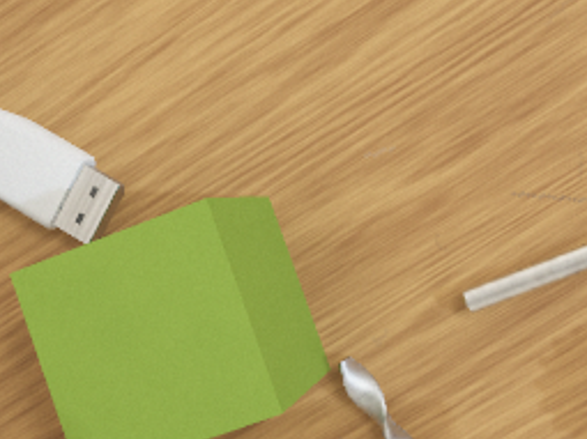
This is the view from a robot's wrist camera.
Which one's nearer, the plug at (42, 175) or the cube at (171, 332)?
The cube.
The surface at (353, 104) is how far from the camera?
~18.7 centimeters.
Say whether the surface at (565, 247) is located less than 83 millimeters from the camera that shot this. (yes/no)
No.
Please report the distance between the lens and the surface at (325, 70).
~18.8 centimeters.
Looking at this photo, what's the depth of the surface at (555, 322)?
~17.9 centimeters.
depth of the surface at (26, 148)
~19.6 centimeters.
